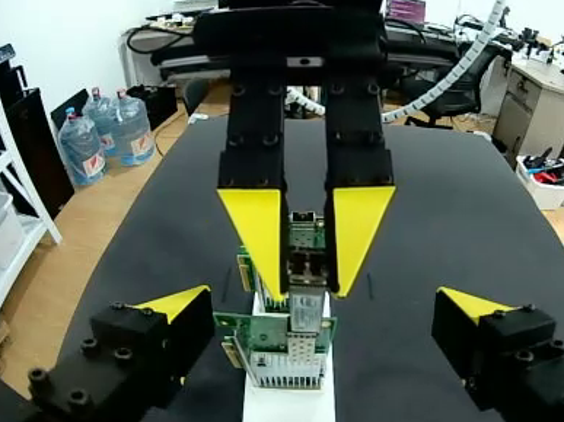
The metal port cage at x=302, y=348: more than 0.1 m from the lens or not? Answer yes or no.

yes

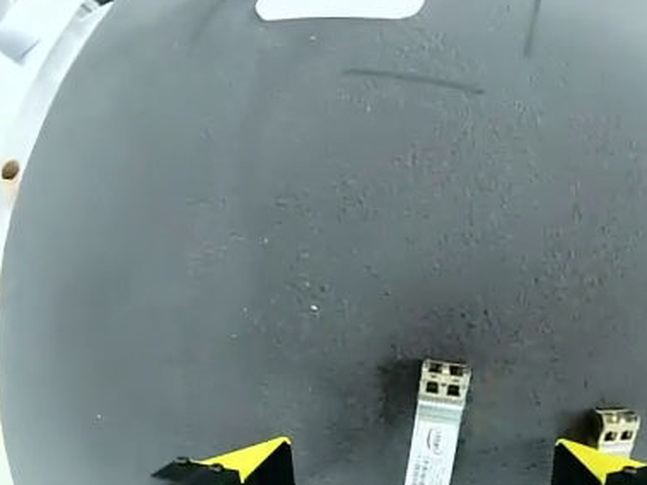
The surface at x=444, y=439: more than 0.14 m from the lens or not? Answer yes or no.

no

